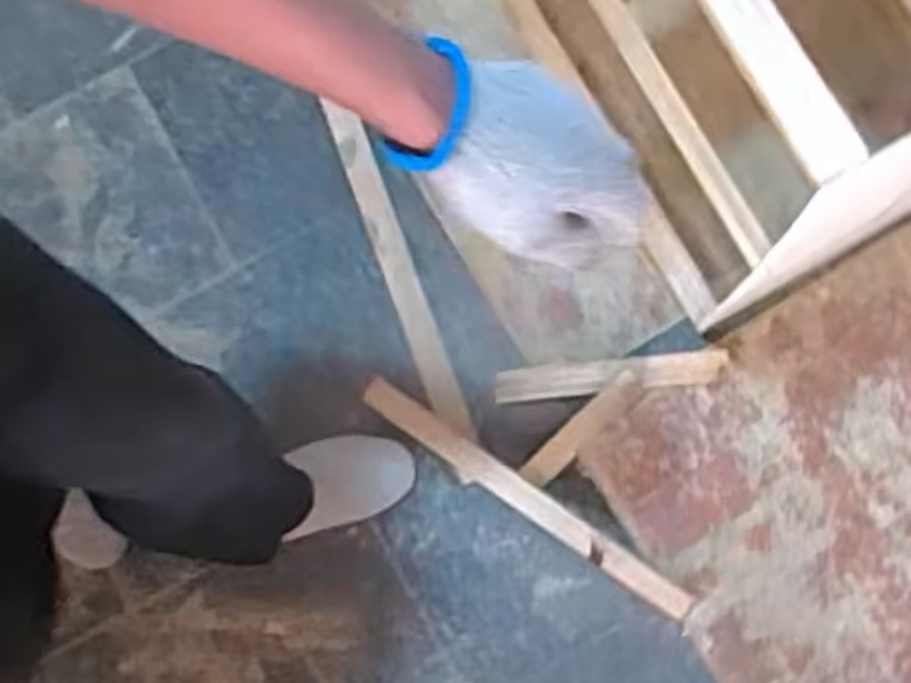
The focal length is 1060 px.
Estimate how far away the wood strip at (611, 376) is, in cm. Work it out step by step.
Edge pixels: (493, 391), (728, 364)
True size ≈ 27.5 cm
Size in the image = sqrt((728 - 493)^2 + (391 - 364)^2) = 237 px
Depth = focal length * true size / size in the image = 1060 * 27.5 / 237 = 123.0 cm
